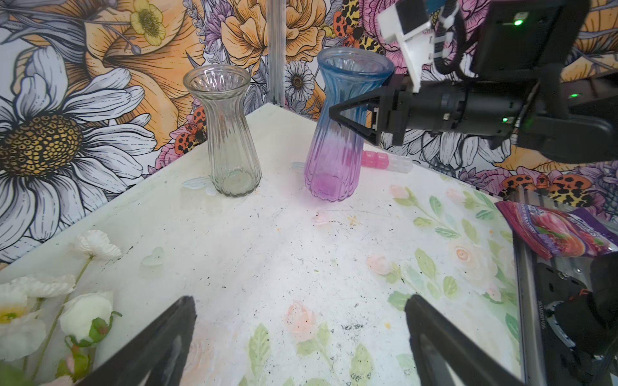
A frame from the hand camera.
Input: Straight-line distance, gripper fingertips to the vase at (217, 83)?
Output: 34.1 cm
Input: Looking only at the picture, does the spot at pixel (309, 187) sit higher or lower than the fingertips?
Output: higher
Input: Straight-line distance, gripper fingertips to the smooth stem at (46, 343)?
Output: 40.4 cm
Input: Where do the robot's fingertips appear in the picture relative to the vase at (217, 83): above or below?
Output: below
